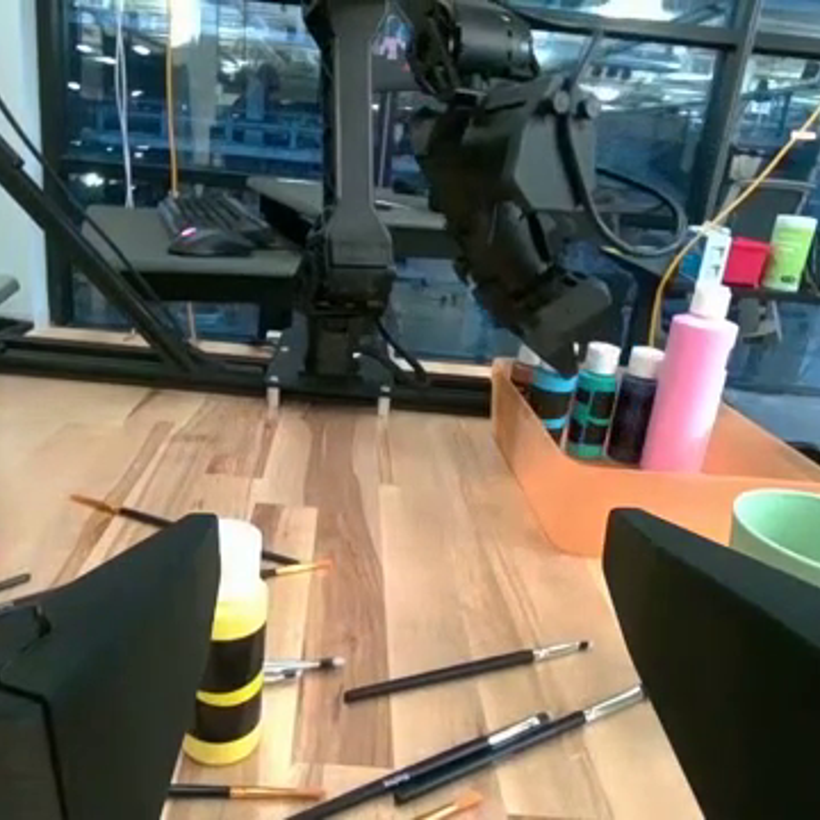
Suppose you drive the end effector forward by 10 centimeters. Would you still come up short of the green cup located at 809,534?
Answer: yes
Tell me the along-axis distance from the gripper's tips to the yellow bottle. Tell me briefly.
Answer: That'd be 13.6 centimeters.
Tell me the along-axis distance from the gripper's tips to the orange tray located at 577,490. Tell me briefly.
Answer: Close to 33.0 centimeters.
What's the planar correction from the current tool axis to the green cup located at 809,534? Tell me briefly.
Answer: Move 20.7 centimeters right and 12.4 centimeters down.
Q: in the gripper frame, how should the end effector translate to align with the yellow bottle? Reply in plain English.
Answer: Needs 6.5 centimeters left and 17.3 centimeters down to point at the yellow bottle.
side-to-side offset of the orange tray from fingertips
Tell me briefly.
Answer: 13.1 centimeters right, approximately.
